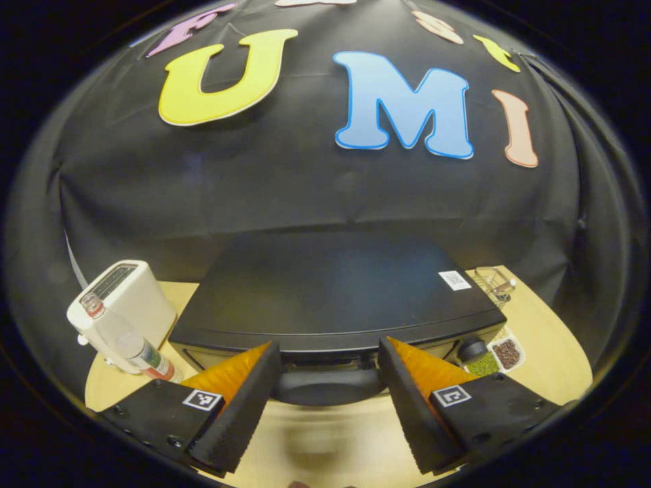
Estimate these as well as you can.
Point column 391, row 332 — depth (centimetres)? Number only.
16.2

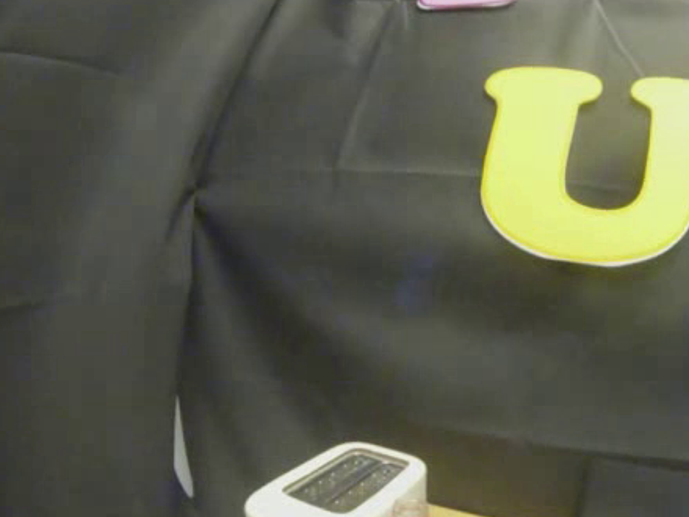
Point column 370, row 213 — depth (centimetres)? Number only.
77.3

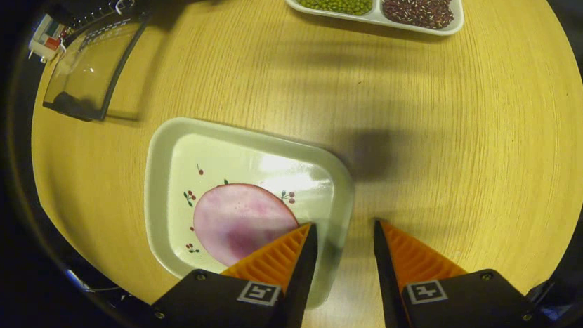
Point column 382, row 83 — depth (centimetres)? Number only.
15.9

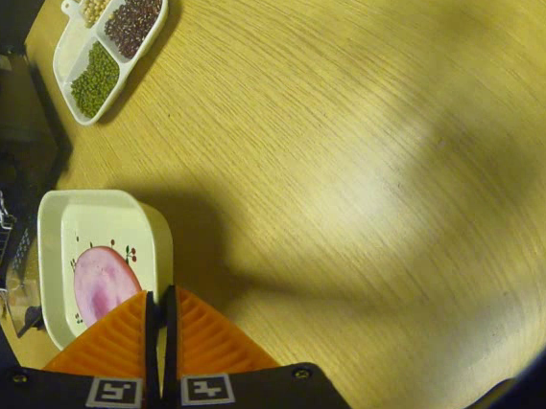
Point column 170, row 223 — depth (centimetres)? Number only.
20.6

